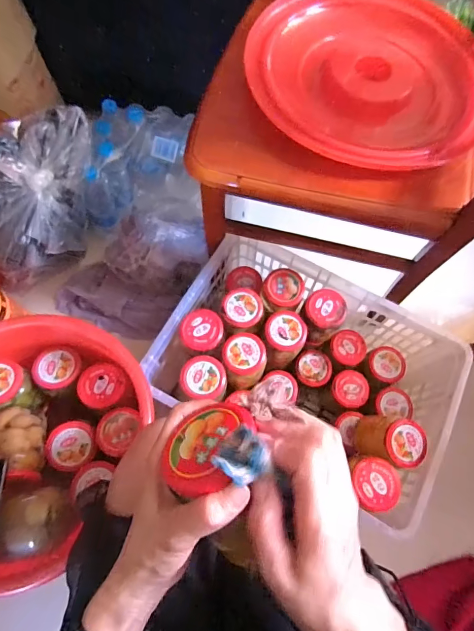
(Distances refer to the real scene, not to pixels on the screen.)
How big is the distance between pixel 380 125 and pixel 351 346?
39.7 centimetres

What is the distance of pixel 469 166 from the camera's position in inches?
21.68

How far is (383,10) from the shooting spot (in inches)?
22.79

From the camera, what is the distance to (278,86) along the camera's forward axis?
21.61 inches

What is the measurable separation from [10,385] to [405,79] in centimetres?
76.1

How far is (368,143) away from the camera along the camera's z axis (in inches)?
20.44

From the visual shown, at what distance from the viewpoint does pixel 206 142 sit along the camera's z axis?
1.754 feet

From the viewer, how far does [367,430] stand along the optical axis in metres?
0.64

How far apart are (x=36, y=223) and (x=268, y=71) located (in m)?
0.49

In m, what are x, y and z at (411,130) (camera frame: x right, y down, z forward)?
(0.254, -0.269, 0.532)

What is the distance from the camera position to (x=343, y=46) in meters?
0.57

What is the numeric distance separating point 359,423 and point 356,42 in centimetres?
63.3

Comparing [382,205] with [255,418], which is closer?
[255,418]

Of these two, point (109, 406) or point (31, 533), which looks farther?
point (109, 406)

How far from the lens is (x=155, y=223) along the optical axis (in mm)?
712

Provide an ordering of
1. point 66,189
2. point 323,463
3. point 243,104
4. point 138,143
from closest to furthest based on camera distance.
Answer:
point 323,463 < point 243,104 < point 66,189 < point 138,143

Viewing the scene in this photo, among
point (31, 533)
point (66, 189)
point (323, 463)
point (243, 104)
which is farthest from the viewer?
point (66, 189)

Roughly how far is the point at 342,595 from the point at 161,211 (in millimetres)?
641

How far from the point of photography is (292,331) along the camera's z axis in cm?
64.1

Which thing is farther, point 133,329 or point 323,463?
point 133,329

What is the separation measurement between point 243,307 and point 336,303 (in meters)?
0.16

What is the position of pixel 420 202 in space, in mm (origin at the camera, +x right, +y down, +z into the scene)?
(246, -151, 489)

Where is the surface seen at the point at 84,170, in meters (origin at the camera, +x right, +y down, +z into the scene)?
(-0.305, -0.292, 0.755)
